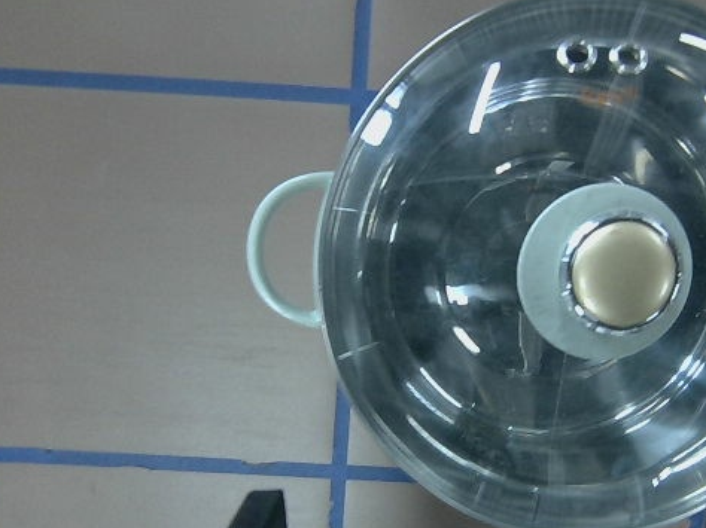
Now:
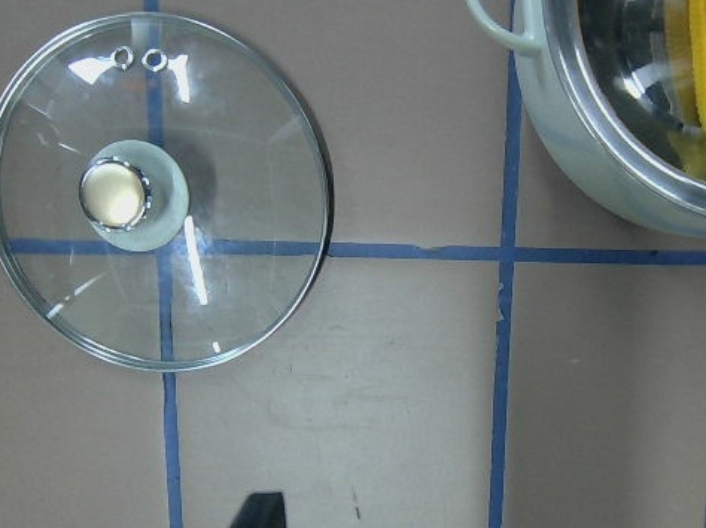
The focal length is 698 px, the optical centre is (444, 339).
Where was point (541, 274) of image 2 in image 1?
[374, 493]
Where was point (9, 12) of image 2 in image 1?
out of view
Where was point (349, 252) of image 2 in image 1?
[172, 465]
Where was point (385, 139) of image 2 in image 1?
[211, 351]
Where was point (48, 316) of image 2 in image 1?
out of view
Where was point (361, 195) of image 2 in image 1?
[185, 407]
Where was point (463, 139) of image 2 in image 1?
[294, 355]
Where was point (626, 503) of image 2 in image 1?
out of view
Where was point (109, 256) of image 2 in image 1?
out of view
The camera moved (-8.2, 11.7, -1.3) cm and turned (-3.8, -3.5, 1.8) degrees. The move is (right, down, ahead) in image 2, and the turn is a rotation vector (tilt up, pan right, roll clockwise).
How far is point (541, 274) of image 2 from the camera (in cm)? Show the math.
Match in image 1: (374, 493)
Lens distortion: small
Without the rotation = (374, 493) rotated by (3.8, 3.5, -1.8) degrees = (422, 446)
Shift in y = 446 - 274 = 172 px
Pixels from centre = 446 - 339 = 107 px
Depth = (focal length * move down - pixels from centre * move ahead) / shift = (698 * 11.7 - 107 * (-1.3)) / 172 = (8166.6 - (-139.1)) / 172 = 8305.7 / 172 = 48.3 cm
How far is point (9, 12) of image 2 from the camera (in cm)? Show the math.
Match in image 1: out of view, so can't triangulate
Depth ~ 45.9 cm
